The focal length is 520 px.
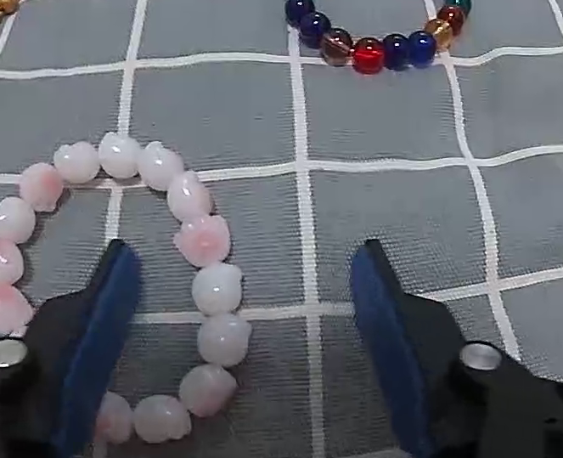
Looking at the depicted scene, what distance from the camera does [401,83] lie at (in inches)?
5.90

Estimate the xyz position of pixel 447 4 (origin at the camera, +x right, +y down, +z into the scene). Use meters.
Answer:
(0.058, -0.074, 0.161)

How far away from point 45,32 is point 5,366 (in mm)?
123

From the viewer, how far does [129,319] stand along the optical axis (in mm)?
113

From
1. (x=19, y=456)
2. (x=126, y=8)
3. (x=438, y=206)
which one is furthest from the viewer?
(x=126, y=8)

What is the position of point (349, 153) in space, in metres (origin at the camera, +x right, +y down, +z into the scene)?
(0.018, -0.020, 0.139)

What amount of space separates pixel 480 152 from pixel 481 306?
45 mm

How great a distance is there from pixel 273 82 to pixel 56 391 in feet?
0.346

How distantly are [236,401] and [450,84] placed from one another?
109mm

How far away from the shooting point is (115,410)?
0.365 feet

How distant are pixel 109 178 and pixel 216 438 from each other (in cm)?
7.2

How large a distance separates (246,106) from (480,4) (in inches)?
3.70

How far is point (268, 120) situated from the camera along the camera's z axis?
142 millimetres

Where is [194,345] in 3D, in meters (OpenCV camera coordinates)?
(-0.020, 0.028, 0.119)

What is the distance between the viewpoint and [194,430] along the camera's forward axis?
111 millimetres

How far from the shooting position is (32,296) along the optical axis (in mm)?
120

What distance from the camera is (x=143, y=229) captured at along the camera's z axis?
129 mm

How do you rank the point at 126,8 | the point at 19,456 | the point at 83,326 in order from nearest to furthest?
the point at 19,456 → the point at 83,326 → the point at 126,8

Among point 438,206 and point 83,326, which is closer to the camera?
point 83,326

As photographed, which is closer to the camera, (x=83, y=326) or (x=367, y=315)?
(x=83, y=326)

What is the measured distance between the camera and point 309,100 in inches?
5.72

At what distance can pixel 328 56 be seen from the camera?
0.152 meters
